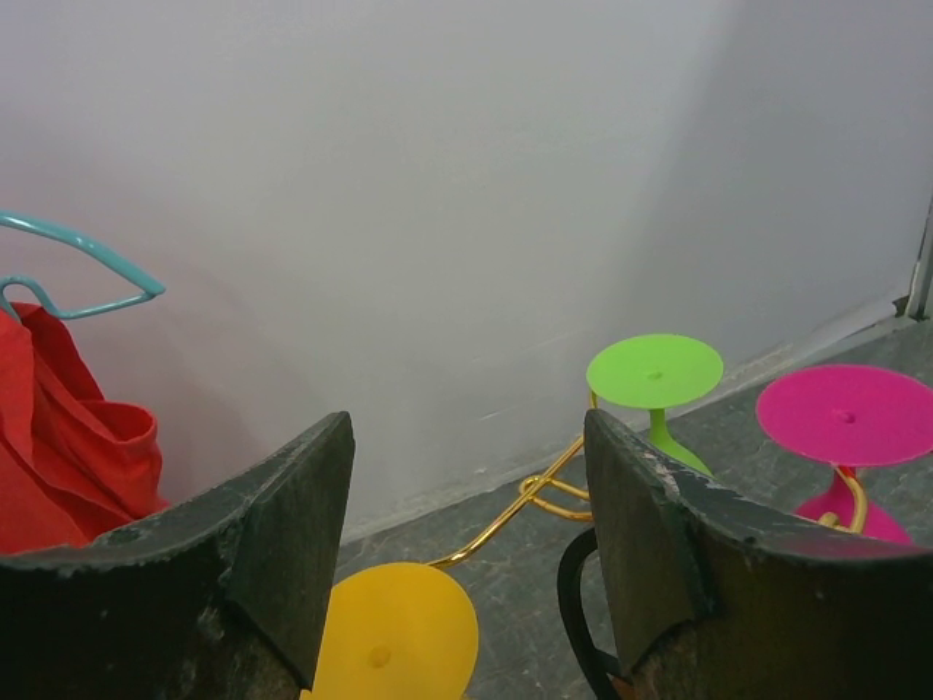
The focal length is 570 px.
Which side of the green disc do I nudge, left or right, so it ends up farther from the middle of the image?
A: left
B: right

A

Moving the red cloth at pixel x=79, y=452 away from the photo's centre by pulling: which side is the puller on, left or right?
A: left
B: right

A

